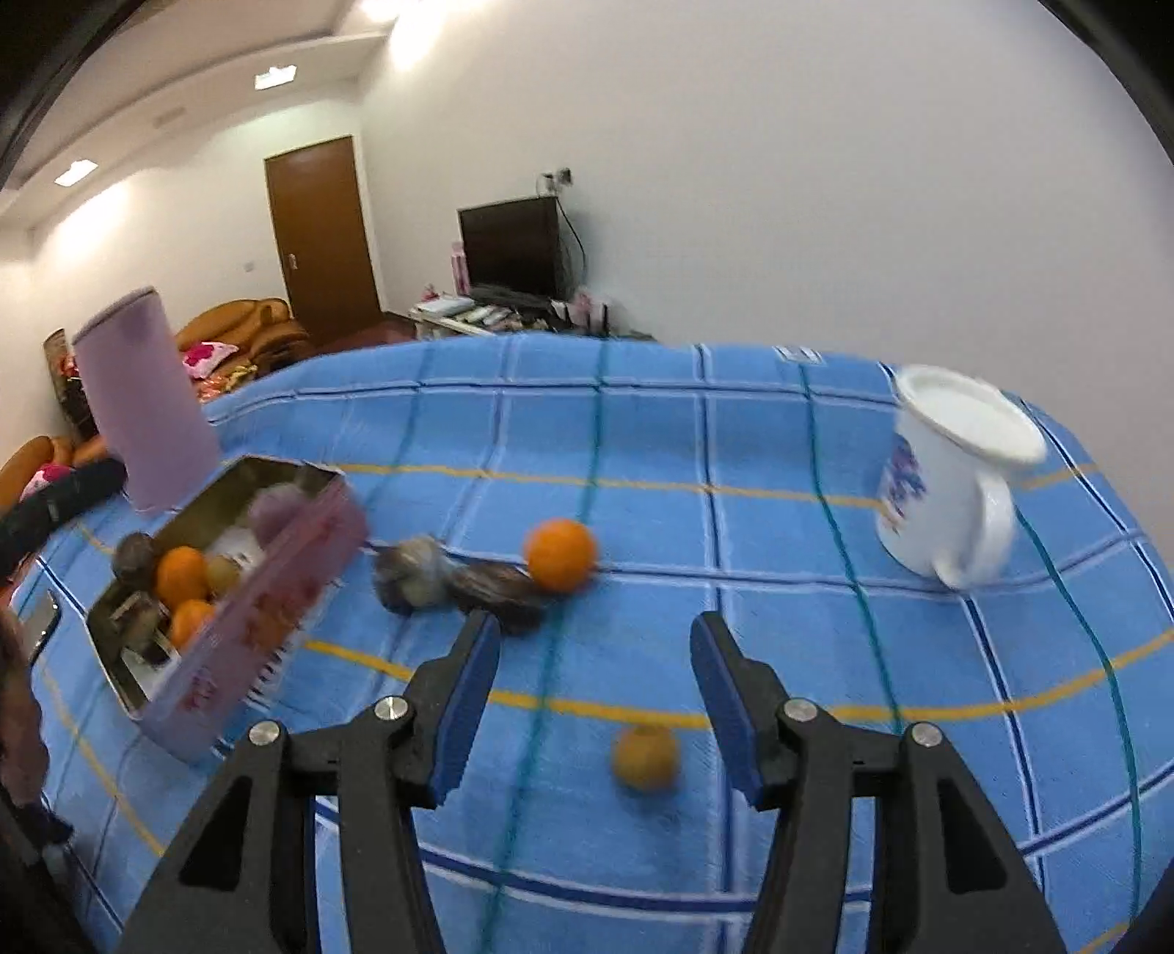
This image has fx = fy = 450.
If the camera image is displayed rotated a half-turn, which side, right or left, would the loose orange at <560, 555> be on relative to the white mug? right
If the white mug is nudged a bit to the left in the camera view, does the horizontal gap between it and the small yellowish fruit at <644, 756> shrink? yes
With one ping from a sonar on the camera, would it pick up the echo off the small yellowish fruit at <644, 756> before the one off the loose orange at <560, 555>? yes
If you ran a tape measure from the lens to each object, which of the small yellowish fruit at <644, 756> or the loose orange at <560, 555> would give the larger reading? the loose orange
